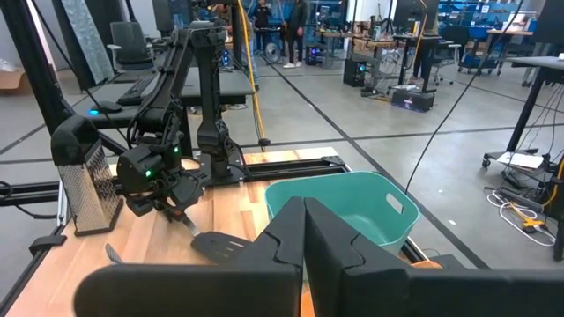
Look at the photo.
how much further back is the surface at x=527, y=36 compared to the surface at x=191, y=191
15.9 ft.
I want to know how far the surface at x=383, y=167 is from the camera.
8.8 ft.
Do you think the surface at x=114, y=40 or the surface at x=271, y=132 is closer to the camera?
The surface at x=271, y=132.
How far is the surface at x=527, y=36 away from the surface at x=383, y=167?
17.5 ft.
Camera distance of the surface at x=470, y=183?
7.9 ft.
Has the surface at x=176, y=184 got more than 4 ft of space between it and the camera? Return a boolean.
False
